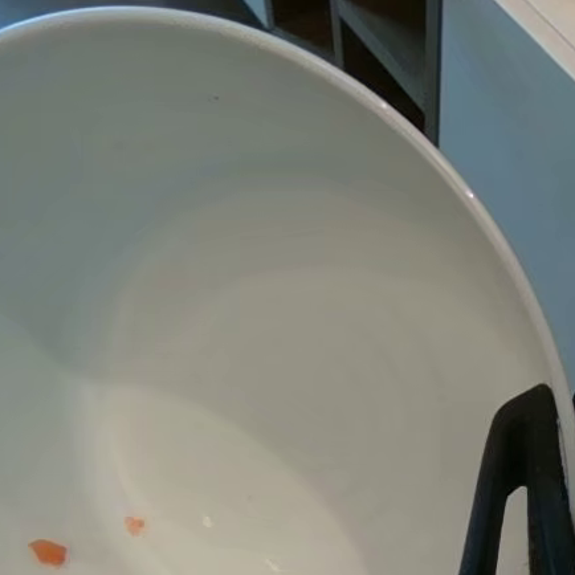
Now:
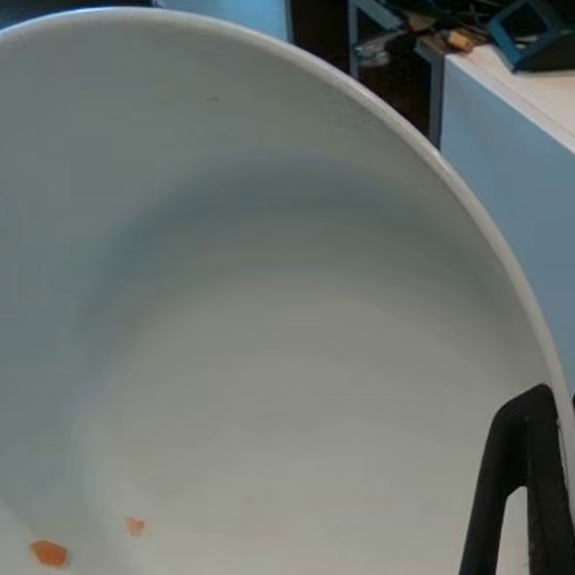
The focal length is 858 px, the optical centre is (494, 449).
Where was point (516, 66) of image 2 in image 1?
out of view
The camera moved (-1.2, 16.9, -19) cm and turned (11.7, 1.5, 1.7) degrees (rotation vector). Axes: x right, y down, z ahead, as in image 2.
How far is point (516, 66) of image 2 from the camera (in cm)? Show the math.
In image 1: out of view, so can't triangulate
Depth by eye ≈ 82.8 cm
